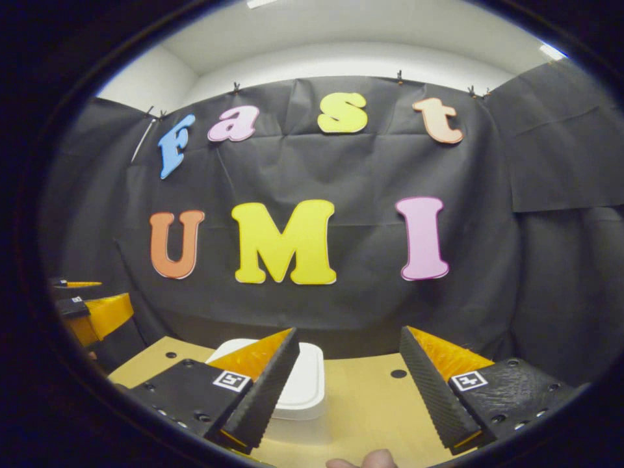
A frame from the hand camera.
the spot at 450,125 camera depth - 56.0 centimeters.
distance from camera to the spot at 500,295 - 49.0 centimeters.
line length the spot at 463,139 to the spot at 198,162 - 106.2 centimeters.
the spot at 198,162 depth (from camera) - 74.0 centimeters.
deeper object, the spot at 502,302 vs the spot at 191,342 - The spot at 191,342.
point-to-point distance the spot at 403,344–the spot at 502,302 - 75.1 centimeters.
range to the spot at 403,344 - 12.3 centimeters.
